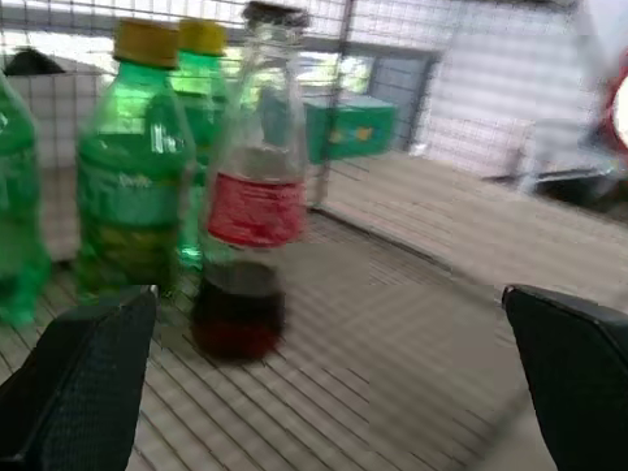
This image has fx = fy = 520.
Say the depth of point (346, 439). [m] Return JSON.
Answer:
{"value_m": 0.24}
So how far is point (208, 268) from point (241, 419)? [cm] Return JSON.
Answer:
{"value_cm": 8}
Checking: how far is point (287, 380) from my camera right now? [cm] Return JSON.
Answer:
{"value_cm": 27}
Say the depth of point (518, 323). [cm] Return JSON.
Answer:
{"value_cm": 10}
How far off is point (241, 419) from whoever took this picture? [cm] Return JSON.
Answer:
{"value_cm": 24}
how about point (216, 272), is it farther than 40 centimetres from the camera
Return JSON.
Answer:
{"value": false}
